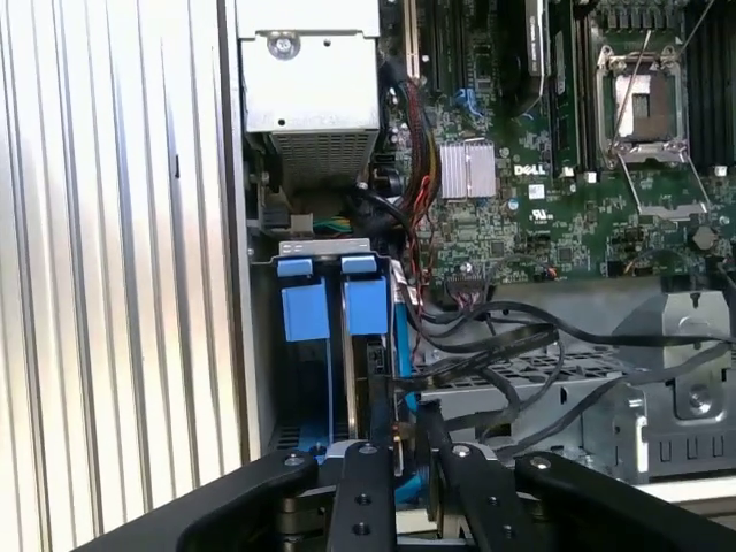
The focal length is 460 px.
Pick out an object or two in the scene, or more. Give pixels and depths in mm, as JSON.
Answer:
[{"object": "disk", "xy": [370, 381], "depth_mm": 228}]

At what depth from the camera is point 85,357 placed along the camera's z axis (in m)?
0.35

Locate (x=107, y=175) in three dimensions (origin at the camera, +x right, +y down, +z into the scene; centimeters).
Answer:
(-20.5, -8.4, 35.6)

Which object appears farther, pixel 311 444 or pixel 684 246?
pixel 684 246

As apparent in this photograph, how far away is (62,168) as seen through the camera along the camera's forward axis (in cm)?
35.2

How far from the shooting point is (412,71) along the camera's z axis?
34.8 centimetres

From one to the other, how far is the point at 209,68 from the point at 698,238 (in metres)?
0.43

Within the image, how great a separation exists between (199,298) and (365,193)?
0.17 meters

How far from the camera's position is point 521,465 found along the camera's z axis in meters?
0.10

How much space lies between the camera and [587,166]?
0.36 meters

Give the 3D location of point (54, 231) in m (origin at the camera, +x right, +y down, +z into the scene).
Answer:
(-0.243, -0.039, 0.351)

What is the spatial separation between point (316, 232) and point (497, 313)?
7.08 inches

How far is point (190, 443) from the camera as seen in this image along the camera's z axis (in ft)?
1.20

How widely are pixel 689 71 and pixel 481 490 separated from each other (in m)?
0.44

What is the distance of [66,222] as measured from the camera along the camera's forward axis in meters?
0.35

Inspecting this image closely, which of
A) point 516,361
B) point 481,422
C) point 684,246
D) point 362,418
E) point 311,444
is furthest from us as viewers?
point 684,246

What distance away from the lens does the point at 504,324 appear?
0.38 m

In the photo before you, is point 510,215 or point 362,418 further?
point 510,215
